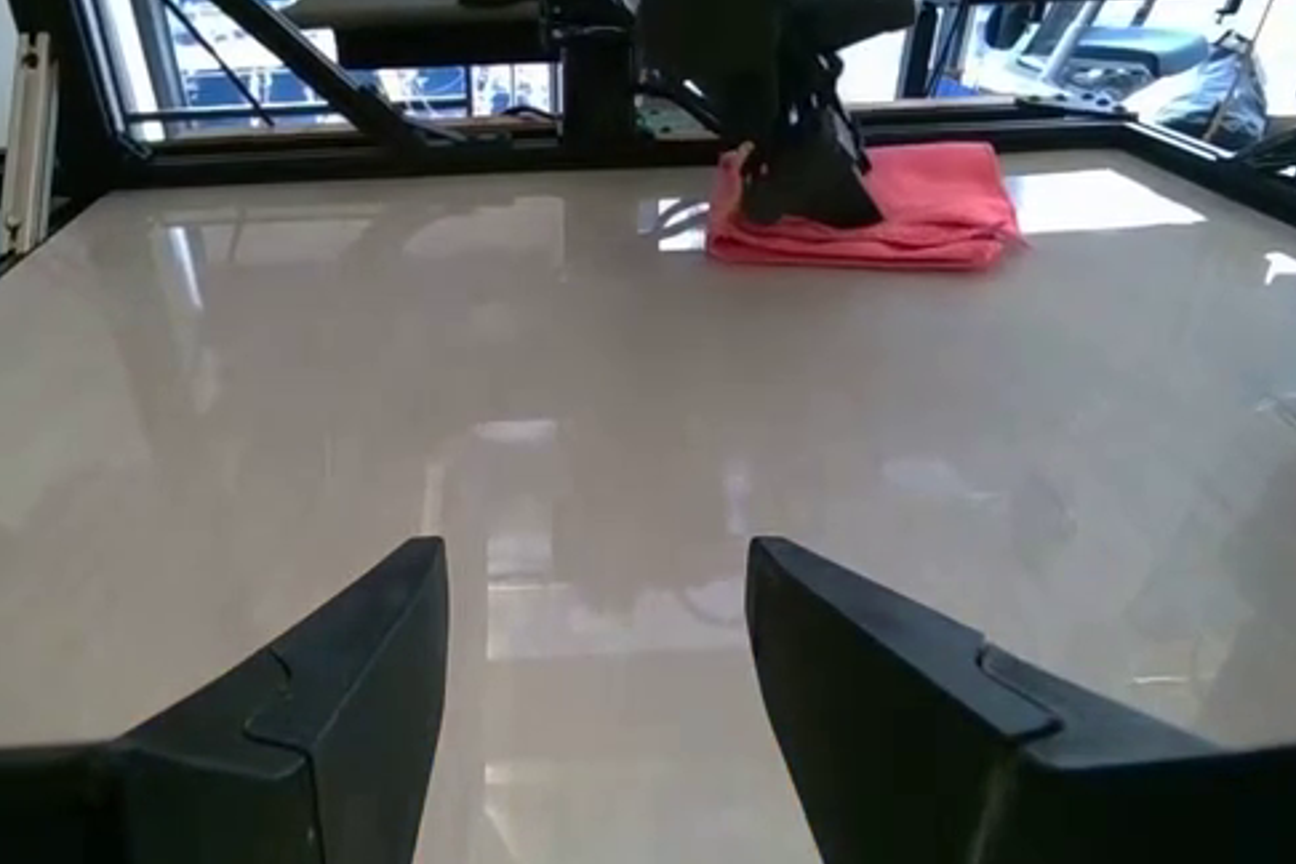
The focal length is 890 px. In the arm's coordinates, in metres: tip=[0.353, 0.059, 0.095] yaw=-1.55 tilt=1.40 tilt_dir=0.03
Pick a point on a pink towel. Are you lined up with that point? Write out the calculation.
Pink towel: at (945, 230)
Going straight down, the gripper lands: below the picture
Error right in the picture ≈ 0.206 m
Error up in the picture ≈ 0.365 m
Picture right, in the arm's axes = (cos(yaw), sin(yaw)) = (cos(-1.55), sin(-1.55)) = (0.021, -1.000)
Picture up, in the arm's axes = (-sin(yaw), cos(yaw)) = (1.000, 0.021)
Move = error right * picture right + error up * picture up = 0.206 * (0.021, -1.000) + 0.365 * (1.000, 0.021) = (0.369, -0.198) m
Target = tip + move = (0.353, 0.059) + (0.369, -0.198) = (0.722, -0.139) m
Length of the move = sqrt(0.369^2 + (-0.198)^2) = 0.419 m
Lined up (within 0.02 m)? 0.419 >= 0.02, so no
